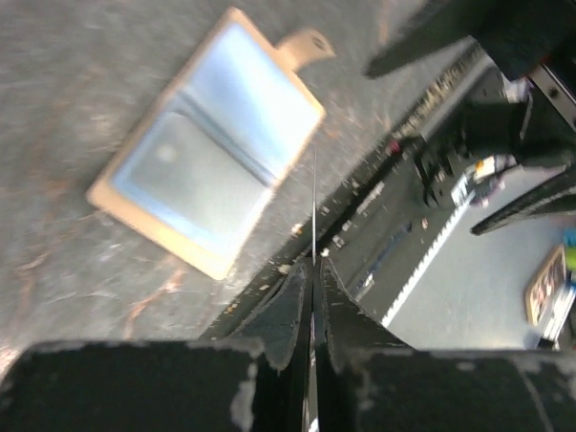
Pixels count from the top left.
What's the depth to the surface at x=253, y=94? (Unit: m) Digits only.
0.290
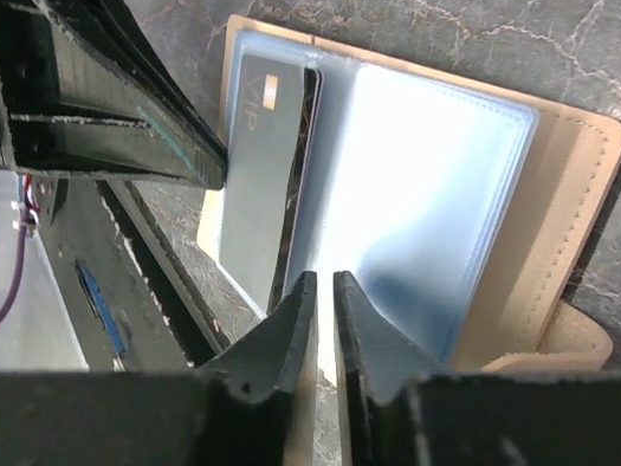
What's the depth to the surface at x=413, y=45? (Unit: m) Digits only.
0.145
